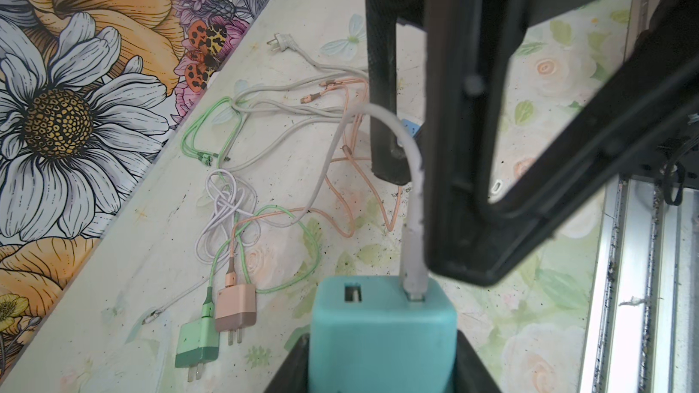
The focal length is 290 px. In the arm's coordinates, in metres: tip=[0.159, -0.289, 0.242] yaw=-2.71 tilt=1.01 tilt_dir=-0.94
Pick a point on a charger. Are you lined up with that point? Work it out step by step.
Charger: pixel (381, 383)
Going straight down, the gripper lands at: (379, 353)
Gap right in the image: about 0.005 m
Gap up in the image: about -0.007 m
Image right, in the arm's axes = (cos(yaw), sin(yaw)) = (cos(-2.71), sin(-2.71)) = (-0.908, -0.418)
Image up, in the arm's axes = (-sin(yaw), cos(yaw)) = (0.418, -0.908)
Move = gap right * image right + gap up * image up = 0.005 * (-0.908, -0.418) + (-0.007) * (0.418, -0.908) = (-0.007, 0.004) m
Target = tip + move = (0.159, -0.289) + (-0.007, 0.004) = (0.152, -0.285) m
Distance to move = sqrt((-0.007)^2 + 0.004^2) = 0.008 m
Lined up (within 0.02 m)? 0.008 < 0.02, so yes
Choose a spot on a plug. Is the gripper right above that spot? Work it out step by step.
Plug: pixel (414, 282)
Going straight down, the gripper lands at: (379, 353)
Gap right in the image: about 0.016 m
Gap up in the image: about 0.017 m
Image right, in the arm's axes = (cos(yaw), sin(yaw)) = (cos(-2.71), sin(-2.71)) = (-0.908, -0.418)
Image up, in the arm's axes = (-sin(yaw), cos(yaw)) = (0.418, -0.908)
Move = gap right * image right + gap up * image up = 0.016 * (-0.908, -0.418) + 0.017 * (0.418, -0.908) = (-0.007, -0.022) m
Target = tip + move = (0.159, -0.289) + (-0.007, -0.022) = (0.152, -0.311) m
Distance to move = sqrt((-0.007)^2 + (-0.022)^2) = 0.023 m
Lined up (within 0.02 m)? 0.023 >= 0.02, so no
